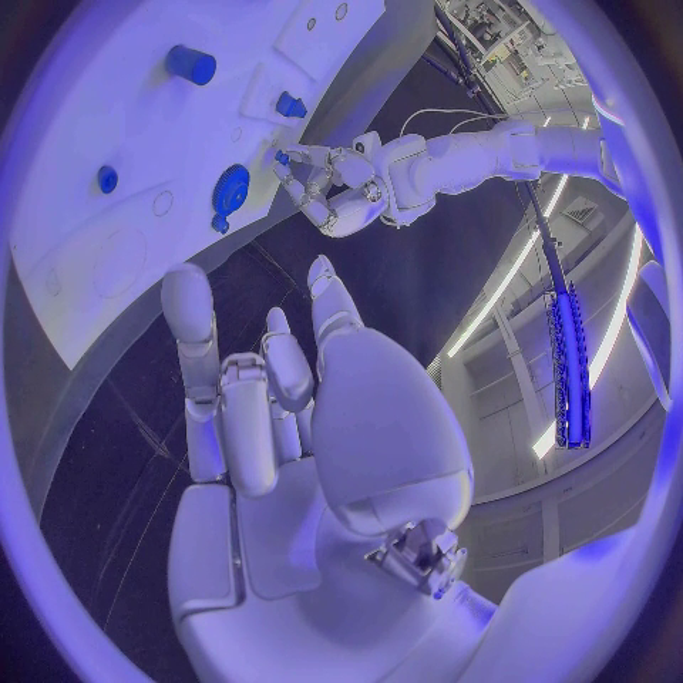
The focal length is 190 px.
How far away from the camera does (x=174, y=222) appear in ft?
0.508

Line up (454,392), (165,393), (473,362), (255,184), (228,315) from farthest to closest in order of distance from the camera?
(473,362)
(454,392)
(228,315)
(165,393)
(255,184)

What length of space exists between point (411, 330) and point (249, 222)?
1.047 meters

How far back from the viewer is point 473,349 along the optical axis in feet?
8.121

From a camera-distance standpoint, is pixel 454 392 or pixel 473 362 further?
pixel 473 362

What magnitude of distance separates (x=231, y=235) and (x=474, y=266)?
1193 millimetres

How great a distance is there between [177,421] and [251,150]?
72.4cm

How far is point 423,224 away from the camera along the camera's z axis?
86.2 centimetres

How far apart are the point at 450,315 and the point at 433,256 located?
32.9 cm

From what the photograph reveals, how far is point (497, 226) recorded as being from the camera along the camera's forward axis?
0.793m

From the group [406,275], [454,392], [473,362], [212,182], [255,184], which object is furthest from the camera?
[473,362]

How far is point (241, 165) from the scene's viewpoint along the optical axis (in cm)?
19.1

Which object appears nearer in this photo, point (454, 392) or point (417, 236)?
point (417, 236)

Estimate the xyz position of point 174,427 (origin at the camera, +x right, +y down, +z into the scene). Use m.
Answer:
(-0.575, 0.250, 0.523)

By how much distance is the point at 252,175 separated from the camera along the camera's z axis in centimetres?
23.6

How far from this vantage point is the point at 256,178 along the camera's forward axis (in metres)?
0.251

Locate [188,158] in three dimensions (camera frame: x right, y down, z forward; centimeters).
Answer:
(-14.0, -14.0, 12.0)

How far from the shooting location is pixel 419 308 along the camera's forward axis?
3.516 ft

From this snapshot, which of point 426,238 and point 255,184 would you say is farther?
point 426,238

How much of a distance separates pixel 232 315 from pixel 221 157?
28.81 inches

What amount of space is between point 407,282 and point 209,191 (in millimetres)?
1012

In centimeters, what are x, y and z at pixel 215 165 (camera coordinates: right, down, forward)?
(-13.5, -15.9, 15.9)

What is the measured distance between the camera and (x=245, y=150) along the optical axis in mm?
183
